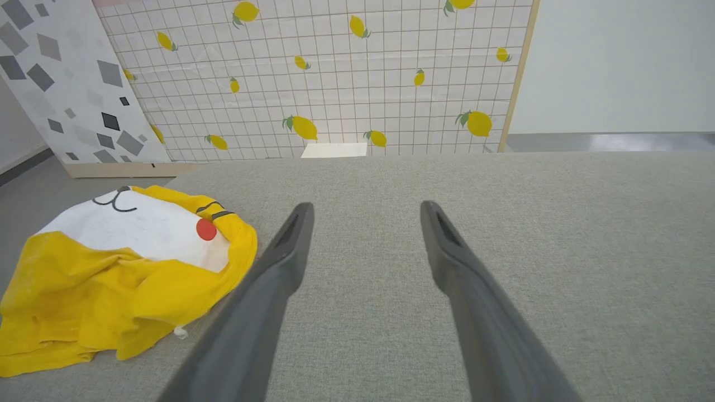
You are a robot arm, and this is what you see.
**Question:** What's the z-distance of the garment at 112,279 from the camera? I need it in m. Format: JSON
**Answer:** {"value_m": 0.218}

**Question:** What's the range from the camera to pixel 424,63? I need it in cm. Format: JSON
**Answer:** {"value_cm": 79.4}

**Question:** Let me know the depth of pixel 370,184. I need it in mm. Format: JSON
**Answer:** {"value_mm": 369}

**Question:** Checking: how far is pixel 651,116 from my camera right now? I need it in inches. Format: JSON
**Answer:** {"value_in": 39.5}

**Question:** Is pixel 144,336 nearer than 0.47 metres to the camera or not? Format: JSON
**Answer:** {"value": true}

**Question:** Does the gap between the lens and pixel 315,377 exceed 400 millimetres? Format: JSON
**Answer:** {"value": false}

